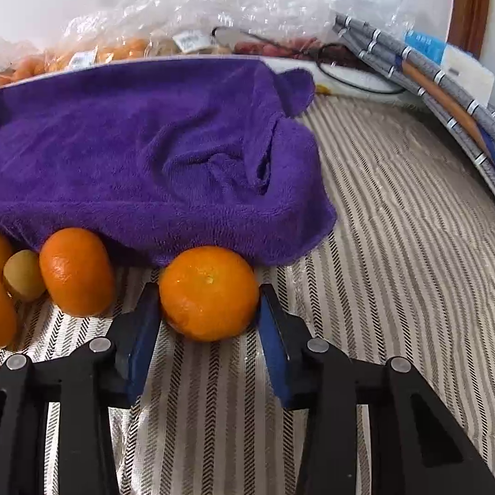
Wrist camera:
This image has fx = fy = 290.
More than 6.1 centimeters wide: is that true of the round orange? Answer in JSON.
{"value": false}
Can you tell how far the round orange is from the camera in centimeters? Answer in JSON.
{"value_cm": 10.0}
